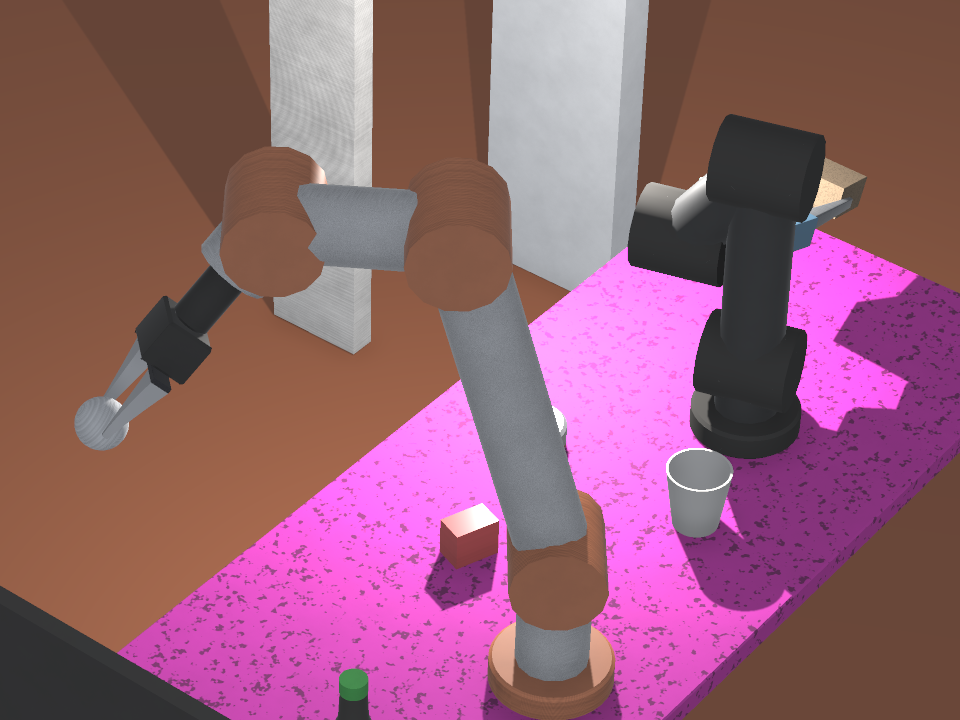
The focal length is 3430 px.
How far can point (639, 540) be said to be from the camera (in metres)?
4.01

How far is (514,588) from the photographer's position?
3.66 meters

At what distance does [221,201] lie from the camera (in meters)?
5.60

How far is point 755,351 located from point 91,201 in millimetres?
1829

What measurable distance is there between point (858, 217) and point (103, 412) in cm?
230.2

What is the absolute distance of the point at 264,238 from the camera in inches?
136.19

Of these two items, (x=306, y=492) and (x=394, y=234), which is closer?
(x=394, y=234)

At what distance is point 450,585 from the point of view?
3.94m

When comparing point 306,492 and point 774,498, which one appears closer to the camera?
point 774,498

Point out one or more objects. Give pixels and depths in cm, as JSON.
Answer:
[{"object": "block", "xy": [469, 536], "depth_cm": 394.3}]

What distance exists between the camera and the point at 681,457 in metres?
4.02

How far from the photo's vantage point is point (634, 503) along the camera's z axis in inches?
159.93

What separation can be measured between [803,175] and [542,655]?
61.9 centimetres

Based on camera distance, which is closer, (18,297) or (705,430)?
(705,430)

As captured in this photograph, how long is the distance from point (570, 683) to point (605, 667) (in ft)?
0.15

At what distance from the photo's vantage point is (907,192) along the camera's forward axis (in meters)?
5.67

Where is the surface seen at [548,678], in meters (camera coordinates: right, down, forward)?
(0.075, 0.350, 3.769)

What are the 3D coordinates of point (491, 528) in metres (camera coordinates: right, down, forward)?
(0.013, 0.194, 3.957)
